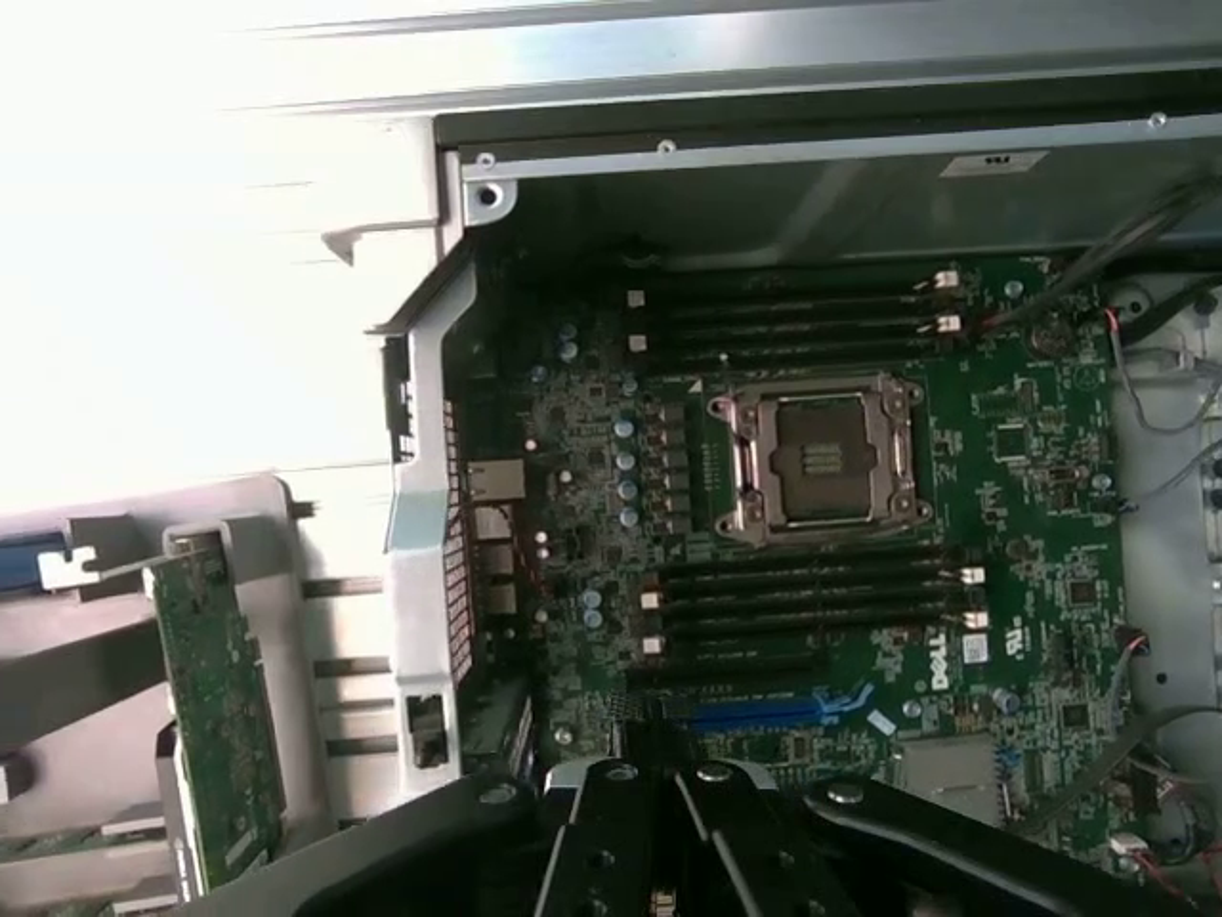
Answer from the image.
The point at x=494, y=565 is 0.030 metres above the table.
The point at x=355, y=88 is 0.000 metres above the table.
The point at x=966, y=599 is 0.020 metres above the table.
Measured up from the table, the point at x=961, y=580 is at 0.022 metres.
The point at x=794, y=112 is 0.158 metres above the table.
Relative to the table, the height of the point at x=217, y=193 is 0.000 metres.
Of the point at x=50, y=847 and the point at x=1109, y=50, the point at x=1109, y=50 is higher.
